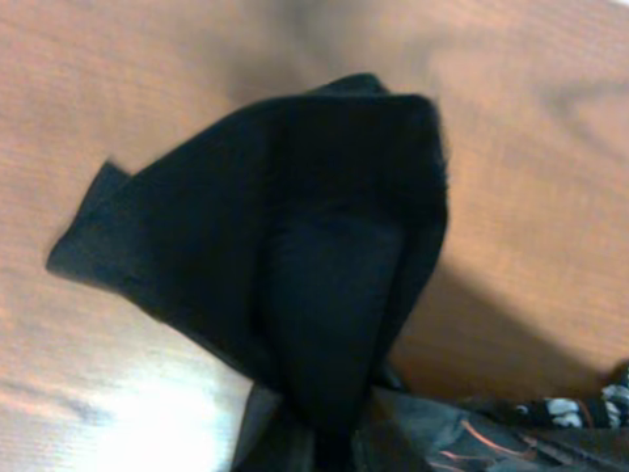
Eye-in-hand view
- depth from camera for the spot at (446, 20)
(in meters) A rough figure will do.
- About 0.29m
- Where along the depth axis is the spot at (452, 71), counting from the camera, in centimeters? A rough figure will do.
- About 29cm
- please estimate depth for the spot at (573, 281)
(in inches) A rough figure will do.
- About 11in
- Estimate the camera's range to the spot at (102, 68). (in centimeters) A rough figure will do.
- About 25cm
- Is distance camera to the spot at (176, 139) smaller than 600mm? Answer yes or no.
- Yes
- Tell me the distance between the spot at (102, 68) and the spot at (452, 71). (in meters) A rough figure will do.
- About 0.22m
